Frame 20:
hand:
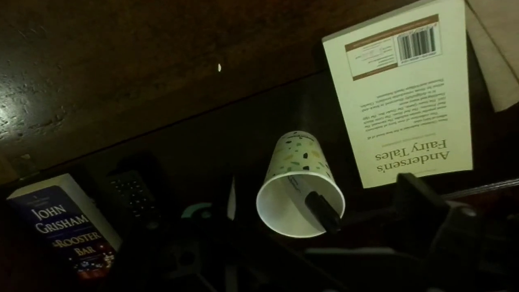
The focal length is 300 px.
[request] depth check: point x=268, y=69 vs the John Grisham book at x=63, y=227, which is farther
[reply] the John Grisham book at x=63, y=227
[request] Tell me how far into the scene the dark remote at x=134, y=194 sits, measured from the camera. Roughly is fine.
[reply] 42 cm
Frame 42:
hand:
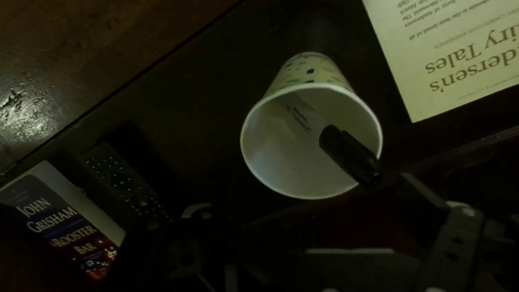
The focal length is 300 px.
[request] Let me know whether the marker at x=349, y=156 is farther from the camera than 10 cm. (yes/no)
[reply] yes
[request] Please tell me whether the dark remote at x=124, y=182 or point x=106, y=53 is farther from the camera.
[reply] the dark remote at x=124, y=182
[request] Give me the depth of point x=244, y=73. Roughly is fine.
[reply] 29 cm
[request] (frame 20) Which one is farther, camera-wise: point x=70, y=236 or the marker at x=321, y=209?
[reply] point x=70, y=236
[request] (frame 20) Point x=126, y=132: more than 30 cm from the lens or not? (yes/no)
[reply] yes
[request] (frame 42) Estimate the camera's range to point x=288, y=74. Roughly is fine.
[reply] 22 cm
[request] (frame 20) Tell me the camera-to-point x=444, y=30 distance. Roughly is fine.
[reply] 29 cm
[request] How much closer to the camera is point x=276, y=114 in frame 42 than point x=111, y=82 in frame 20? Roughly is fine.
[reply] 12 cm
